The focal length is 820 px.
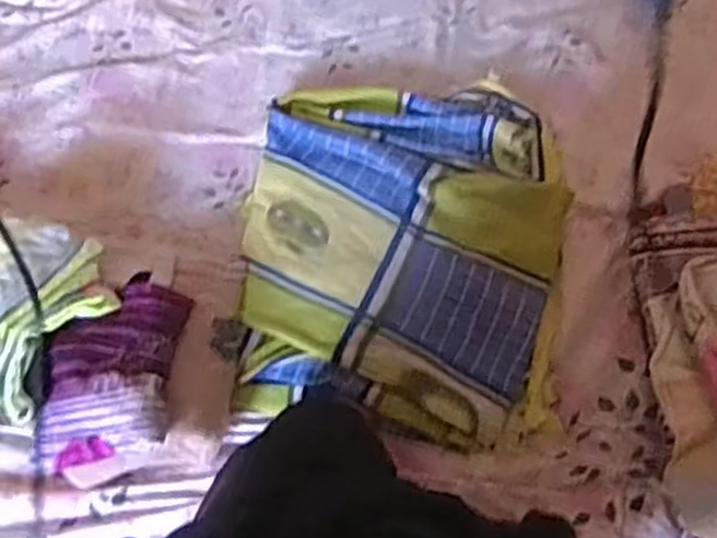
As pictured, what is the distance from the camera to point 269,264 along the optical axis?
3.207ft

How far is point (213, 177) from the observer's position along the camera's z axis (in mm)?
1047

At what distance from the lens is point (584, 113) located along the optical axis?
3.452 ft

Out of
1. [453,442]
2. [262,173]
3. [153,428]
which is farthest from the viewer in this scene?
[262,173]

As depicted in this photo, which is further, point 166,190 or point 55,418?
point 166,190

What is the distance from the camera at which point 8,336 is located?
2.824 ft

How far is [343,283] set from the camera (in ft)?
3.140

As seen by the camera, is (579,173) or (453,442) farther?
(579,173)

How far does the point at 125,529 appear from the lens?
2.978ft

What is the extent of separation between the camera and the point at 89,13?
1095 mm

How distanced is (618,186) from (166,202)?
57.4cm

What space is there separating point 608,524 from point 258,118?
25.39 inches

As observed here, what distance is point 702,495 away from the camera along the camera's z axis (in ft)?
2.679

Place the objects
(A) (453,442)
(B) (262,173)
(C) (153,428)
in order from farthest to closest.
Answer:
(B) (262,173) > (A) (453,442) > (C) (153,428)

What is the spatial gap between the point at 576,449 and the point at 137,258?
575 mm

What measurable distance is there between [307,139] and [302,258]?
14.9 cm

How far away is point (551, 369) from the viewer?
3.142 feet

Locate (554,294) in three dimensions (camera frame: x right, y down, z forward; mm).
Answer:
(237, 31, 980)

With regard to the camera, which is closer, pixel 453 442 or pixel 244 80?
pixel 453 442

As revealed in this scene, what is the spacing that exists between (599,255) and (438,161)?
8.89 inches

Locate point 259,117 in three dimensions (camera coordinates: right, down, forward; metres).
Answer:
(-0.127, -0.195, 1.062)

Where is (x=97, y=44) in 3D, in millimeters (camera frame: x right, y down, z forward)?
(-338, -291, 1081)

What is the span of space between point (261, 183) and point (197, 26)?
24.7 cm
